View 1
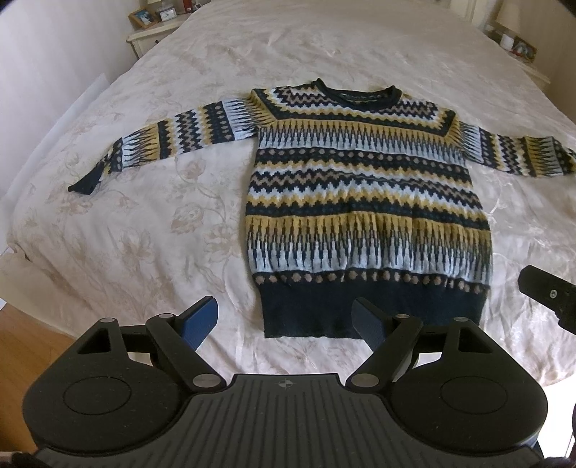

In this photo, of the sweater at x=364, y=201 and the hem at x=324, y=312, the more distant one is the sweater.
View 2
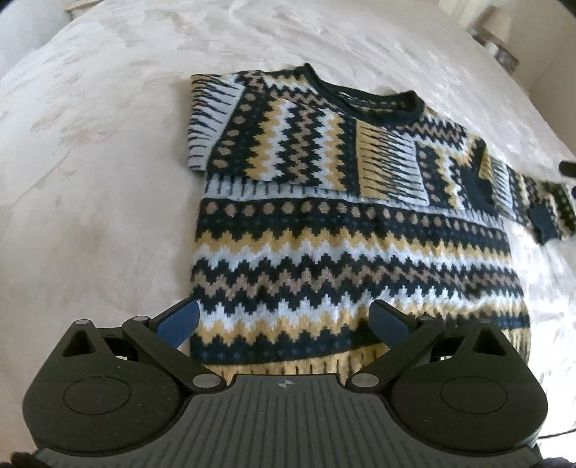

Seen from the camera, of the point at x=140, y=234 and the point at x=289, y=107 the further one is the point at x=289, y=107.
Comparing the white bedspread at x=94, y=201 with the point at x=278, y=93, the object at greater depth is the point at x=278, y=93.
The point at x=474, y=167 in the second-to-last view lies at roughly 40.6 centimeters from the camera.
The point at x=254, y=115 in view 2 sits 27.0 centimeters from the camera.
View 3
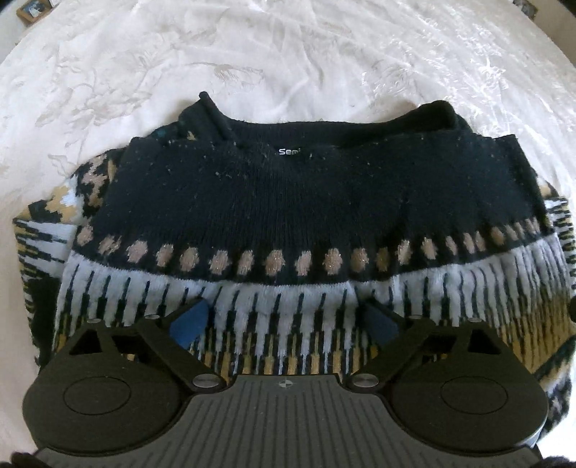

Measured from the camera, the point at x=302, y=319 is 11.8 centimeters away.
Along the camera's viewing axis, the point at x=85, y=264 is 11.1 centimeters out.
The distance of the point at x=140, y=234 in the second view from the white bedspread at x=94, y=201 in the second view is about 6.5 centimeters.
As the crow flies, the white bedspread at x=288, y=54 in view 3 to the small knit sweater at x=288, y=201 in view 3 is 14.5 centimeters.
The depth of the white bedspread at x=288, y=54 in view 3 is 18.5 centimeters.
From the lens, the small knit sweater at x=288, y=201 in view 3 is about 13.2 centimeters away.
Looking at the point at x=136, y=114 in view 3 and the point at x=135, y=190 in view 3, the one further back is the point at x=136, y=114 in view 3.
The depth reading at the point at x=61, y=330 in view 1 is 30.7 centimeters.
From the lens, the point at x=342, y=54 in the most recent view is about 18.6 centimeters away.
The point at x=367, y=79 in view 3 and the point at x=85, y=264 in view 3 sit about 22.7 centimeters from each other.
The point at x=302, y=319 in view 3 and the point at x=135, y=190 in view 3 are 10.6 centimeters apart.
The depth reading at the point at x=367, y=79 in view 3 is 17.6 centimeters.
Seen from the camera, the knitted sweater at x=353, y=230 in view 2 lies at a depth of 23.6 centimeters.
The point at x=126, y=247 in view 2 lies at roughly 19.7 centimeters from the camera.
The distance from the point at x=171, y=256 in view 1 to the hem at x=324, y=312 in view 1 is 22.1 centimeters.
